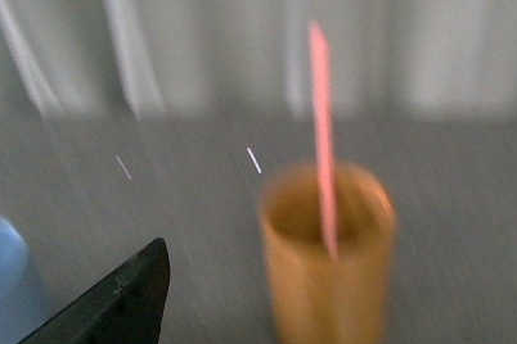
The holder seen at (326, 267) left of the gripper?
Yes.
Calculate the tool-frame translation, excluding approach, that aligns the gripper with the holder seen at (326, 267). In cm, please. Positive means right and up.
[-1.0, -13.6]
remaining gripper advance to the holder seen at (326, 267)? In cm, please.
13.6
